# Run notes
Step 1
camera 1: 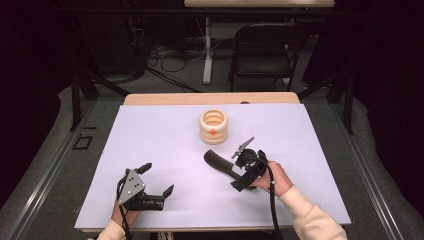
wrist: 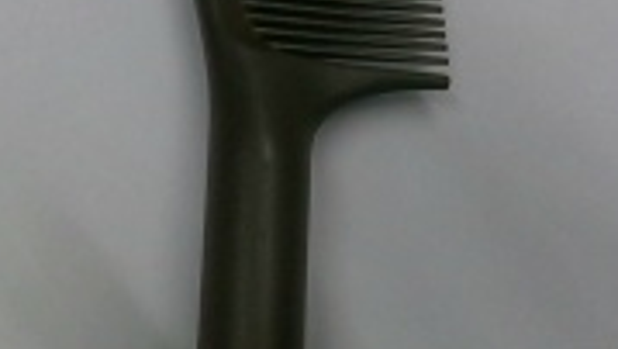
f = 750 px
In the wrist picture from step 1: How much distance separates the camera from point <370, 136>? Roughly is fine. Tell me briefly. About 15 cm from the camera.
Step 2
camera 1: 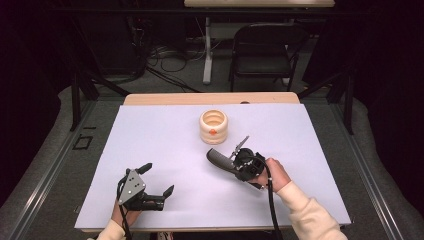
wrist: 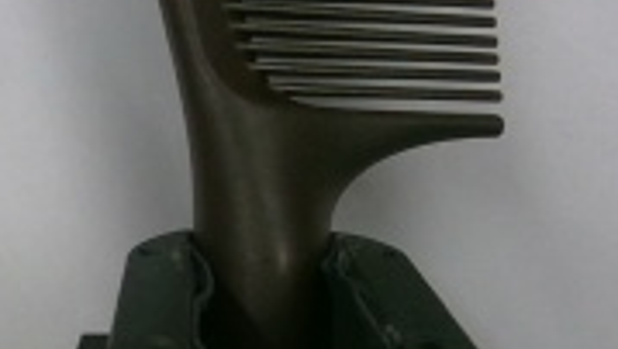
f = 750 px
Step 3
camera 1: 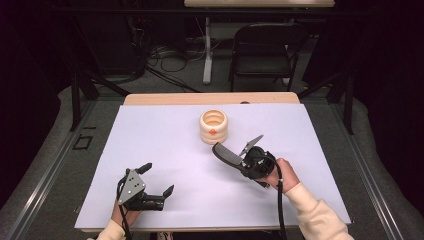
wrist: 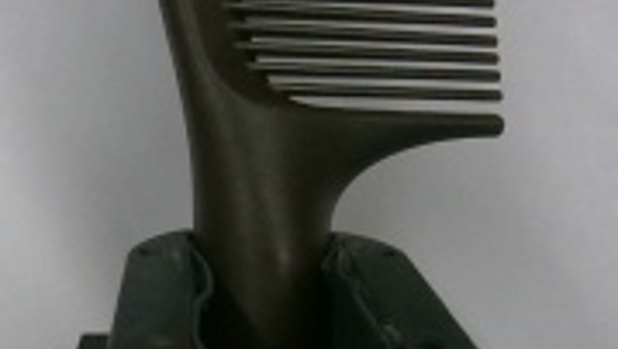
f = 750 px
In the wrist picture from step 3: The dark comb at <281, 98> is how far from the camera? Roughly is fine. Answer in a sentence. The camera is 8 cm from the dark comb at <281, 98>.
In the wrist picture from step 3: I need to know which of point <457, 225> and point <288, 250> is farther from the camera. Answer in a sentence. That's point <457, 225>.
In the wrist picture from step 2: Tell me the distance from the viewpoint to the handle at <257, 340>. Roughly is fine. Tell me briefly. About 8 cm.
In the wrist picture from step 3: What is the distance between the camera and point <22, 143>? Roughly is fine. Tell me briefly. Roughly 15 cm.
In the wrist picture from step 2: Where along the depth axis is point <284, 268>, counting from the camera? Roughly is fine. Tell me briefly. Roughly 8 cm.
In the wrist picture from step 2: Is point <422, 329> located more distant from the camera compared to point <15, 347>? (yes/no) no
